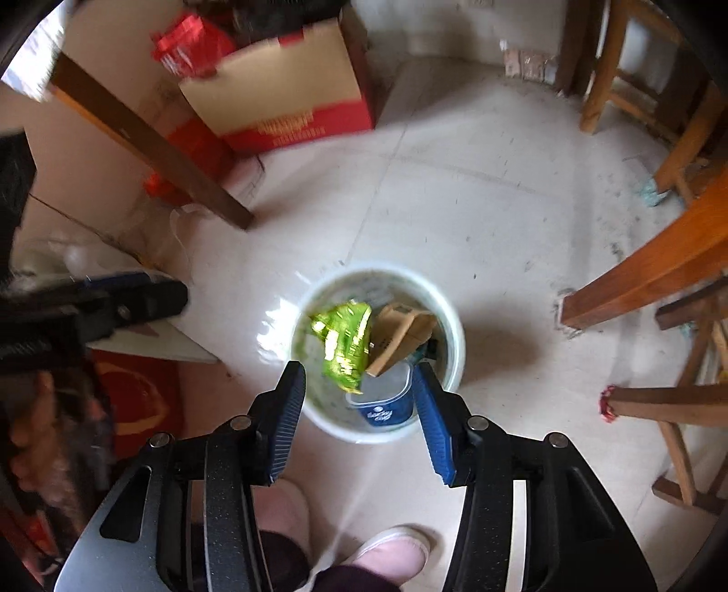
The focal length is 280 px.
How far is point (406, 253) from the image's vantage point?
1.554ft

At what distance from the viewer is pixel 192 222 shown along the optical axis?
0.634m

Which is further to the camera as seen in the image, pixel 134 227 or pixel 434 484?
pixel 134 227

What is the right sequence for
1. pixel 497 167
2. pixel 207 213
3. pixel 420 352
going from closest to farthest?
pixel 420 352
pixel 497 167
pixel 207 213

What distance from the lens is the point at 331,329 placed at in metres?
0.271

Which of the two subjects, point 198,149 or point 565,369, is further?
point 198,149

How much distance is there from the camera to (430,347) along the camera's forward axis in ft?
1.039

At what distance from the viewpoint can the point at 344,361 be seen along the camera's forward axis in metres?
0.257

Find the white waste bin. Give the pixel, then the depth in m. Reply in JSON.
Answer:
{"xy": [448, 314], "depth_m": 0.278}

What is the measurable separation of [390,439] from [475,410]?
214mm

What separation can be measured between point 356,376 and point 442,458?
0.194 metres

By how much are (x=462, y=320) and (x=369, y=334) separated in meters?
0.227

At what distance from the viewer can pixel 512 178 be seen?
0.452 m

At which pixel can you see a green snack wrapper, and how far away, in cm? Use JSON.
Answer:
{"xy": [345, 349], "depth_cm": 25.8}

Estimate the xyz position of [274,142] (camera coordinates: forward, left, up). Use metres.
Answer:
(0.571, 0.196, 0.378)

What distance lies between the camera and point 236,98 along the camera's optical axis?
414 millimetres

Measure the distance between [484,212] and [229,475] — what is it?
521 millimetres

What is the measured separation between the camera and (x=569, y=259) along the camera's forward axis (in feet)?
1.293

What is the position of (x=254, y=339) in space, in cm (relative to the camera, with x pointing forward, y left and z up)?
(51.7, 19.9, -7.4)
